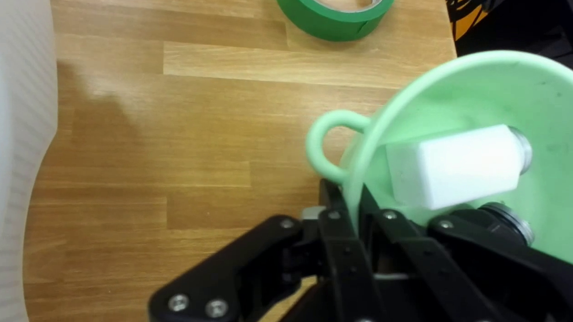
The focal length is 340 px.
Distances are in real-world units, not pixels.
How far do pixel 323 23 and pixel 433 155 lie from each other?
141 millimetres

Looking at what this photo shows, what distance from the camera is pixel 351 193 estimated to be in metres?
0.144

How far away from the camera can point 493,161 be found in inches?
6.85

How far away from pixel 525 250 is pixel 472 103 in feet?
0.337

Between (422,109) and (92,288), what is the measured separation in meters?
0.213

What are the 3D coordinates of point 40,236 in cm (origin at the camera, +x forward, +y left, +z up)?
(19.2, 14.2, -4.4)

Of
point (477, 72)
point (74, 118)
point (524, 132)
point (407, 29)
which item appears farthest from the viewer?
point (407, 29)

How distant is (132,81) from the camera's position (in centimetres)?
22.9

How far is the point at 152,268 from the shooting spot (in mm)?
202

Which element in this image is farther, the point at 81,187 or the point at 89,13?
the point at 89,13

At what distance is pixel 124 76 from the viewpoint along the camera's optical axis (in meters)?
0.229

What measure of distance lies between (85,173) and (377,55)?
0.234 m

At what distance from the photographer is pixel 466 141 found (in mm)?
171

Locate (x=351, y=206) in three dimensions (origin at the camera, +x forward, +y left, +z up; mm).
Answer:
(143, -28, -19)

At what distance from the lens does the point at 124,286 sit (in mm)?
196

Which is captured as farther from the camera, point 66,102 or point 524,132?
point 66,102

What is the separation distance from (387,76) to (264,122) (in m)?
0.113

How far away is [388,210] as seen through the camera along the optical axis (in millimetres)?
131

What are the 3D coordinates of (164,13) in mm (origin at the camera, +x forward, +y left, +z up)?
(248, 91, 110)

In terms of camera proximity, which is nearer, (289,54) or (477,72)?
(477,72)

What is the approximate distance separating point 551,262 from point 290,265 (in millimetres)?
80

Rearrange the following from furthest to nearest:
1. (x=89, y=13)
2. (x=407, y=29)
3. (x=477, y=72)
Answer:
(x=407, y=29) > (x=89, y=13) > (x=477, y=72)

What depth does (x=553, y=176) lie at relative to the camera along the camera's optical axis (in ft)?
0.624
